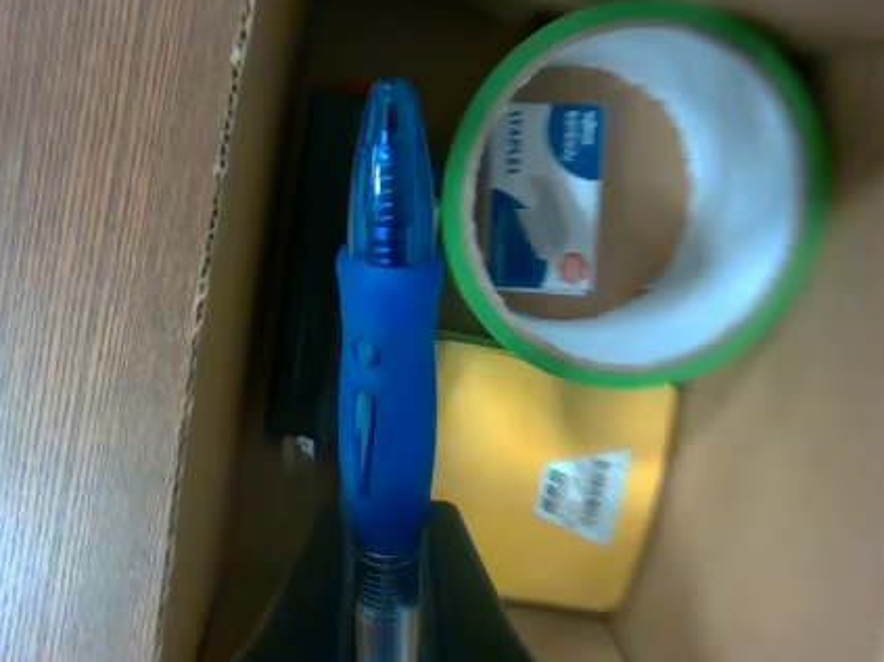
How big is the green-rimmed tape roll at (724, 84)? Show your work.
Actual size ≈ 8.7 cm
Edges: (607, 385), (662, 1)
Size in pixels = √((662 - 607)² + (385 - 1)²) = 388 px
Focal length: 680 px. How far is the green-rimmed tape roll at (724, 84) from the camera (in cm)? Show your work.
Distance = focal length · actual size / size in pixels = 680 · 8.7 / 388 = 15.2 cm
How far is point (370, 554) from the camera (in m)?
0.081
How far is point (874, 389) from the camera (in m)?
0.137
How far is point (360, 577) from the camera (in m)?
0.082
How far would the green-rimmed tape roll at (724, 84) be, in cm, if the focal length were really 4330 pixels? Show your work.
Distance = focal length · actual size / size in pixels = 4330 · 8.7 / 388 = 97.1 cm
